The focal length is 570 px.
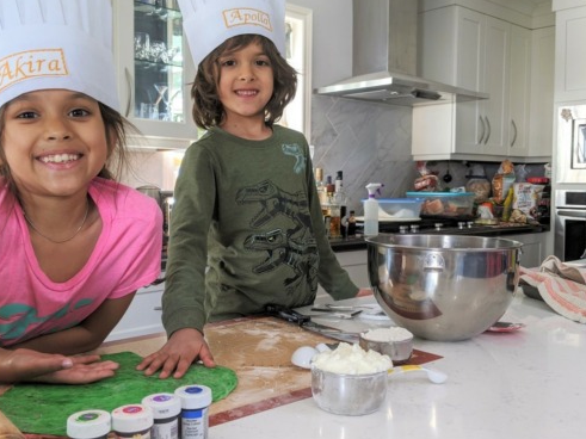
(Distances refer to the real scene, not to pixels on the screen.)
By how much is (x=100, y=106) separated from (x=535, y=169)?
151 inches

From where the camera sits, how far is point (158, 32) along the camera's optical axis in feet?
7.88

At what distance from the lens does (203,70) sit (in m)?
1.29

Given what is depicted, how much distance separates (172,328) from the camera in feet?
2.90

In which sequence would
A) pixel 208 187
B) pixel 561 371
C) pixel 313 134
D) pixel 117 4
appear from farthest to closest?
pixel 313 134 > pixel 117 4 > pixel 208 187 > pixel 561 371

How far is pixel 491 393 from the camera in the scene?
72 centimetres

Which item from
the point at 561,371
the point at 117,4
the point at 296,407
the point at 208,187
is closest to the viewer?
the point at 296,407

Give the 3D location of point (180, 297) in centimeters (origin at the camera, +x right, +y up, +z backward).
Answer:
(-18, -13, -93)

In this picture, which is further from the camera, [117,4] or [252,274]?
[117,4]

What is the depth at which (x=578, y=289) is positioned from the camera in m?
1.21

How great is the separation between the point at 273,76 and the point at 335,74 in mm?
1981

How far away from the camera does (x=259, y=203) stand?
4.08 ft

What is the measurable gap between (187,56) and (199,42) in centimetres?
119

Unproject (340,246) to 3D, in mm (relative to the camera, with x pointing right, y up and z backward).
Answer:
(201, -112, -2414)

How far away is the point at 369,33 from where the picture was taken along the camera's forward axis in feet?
10.4

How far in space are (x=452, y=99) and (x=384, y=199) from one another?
0.80 metres

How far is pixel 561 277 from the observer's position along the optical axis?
134 centimetres

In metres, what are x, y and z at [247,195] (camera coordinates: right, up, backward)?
(-0.10, 0.05, -1.24)

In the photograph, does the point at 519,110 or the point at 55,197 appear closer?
the point at 55,197

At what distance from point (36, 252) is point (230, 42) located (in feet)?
2.07

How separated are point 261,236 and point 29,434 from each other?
704mm

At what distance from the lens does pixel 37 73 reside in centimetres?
81

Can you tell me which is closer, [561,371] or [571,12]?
[561,371]
